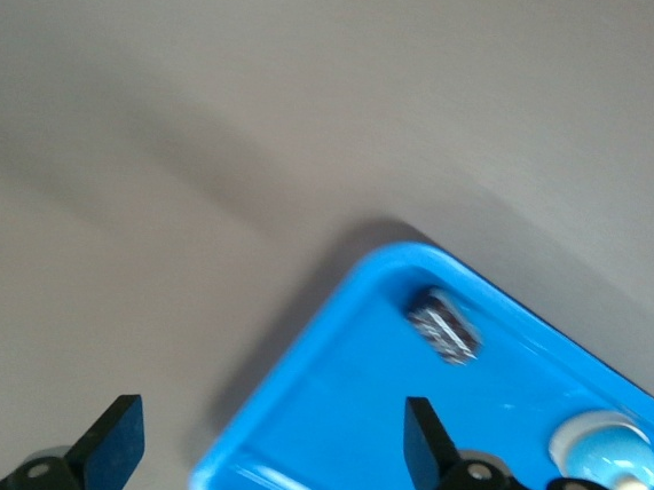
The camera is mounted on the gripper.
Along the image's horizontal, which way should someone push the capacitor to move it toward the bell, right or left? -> right
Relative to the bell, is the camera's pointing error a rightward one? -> no
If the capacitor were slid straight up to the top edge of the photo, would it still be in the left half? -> no
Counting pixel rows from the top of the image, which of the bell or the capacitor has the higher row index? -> the bell
